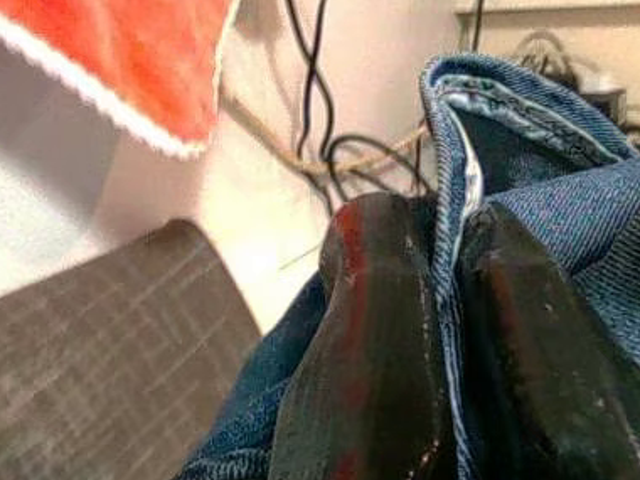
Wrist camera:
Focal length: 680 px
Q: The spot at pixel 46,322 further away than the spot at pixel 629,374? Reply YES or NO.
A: YES.
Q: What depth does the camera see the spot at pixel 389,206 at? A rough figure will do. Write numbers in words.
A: Eighty-eight millimetres.
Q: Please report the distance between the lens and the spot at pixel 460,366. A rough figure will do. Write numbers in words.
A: Seventy-four millimetres.
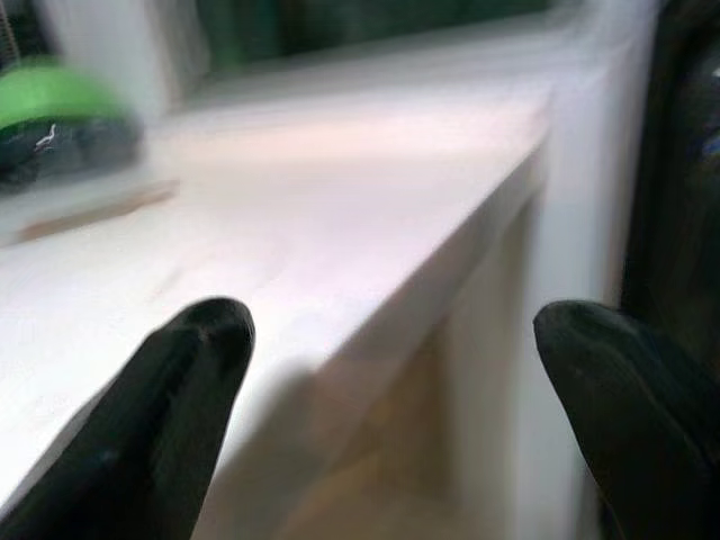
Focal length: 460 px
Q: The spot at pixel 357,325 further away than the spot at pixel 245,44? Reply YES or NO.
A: NO.
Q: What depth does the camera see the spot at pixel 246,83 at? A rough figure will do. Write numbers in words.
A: Eight hundred twelve millimetres.
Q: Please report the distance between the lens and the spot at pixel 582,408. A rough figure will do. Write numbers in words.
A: Eighty-four millimetres.
